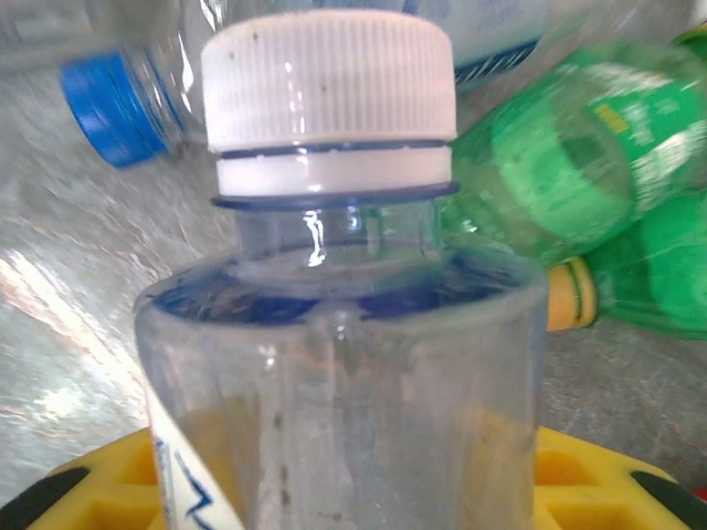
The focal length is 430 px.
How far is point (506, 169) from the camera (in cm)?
12.9
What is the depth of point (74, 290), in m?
0.156
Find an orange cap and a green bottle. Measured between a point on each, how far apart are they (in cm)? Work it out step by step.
Orange cap: at (572, 293), depth ≈ 15.5 cm
Green bottle: at (592, 146), depth ≈ 12.4 cm
Difference across the image ≈ 4.6 cm
Depth difference = 15.5 - 12.4 = 3.1 cm
Distance = √(difference across the image² + depth difference²) = √(4.6² + 3.1²) = 5.5 cm
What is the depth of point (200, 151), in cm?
16.3
